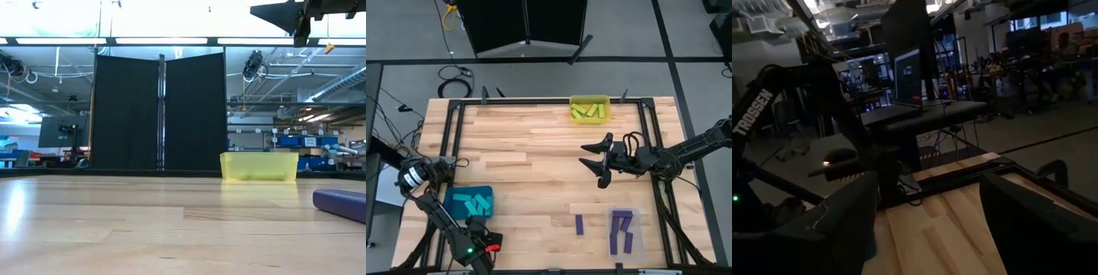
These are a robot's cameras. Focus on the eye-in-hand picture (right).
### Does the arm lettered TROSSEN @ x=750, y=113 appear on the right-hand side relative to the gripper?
No.

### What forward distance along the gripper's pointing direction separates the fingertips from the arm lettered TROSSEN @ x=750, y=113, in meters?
0.307

